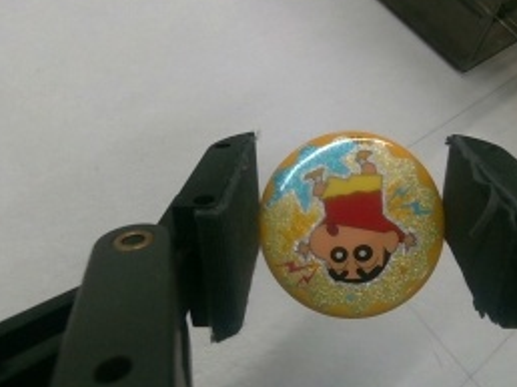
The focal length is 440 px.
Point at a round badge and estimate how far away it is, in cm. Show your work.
Position in the image: (349, 205)
Opposite edges: (351, 133), (351, 315)
Size in pixels = 315 - 133 = 182 px
Real size: about 3.9 cm
Depth = focal length * real size / size in pixels = 440 * 3.9 / 182 = 9.4 cm
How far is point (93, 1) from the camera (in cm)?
23.4
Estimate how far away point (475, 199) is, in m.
0.09
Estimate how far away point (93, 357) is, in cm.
5.2
